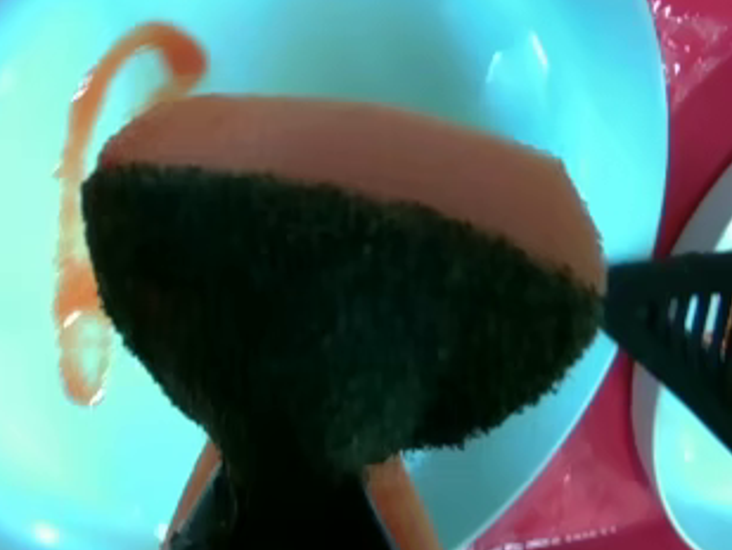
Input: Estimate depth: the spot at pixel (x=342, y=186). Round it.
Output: Roughly 7 cm
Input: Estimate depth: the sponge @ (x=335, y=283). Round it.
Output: Roughly 7 cm
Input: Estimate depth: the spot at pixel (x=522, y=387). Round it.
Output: Roughly 8 cm
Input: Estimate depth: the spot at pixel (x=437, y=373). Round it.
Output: Roughly 7 cm
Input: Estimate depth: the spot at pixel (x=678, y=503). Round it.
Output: Roughly 26 cm
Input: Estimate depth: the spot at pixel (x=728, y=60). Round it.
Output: Roughly 22 cm
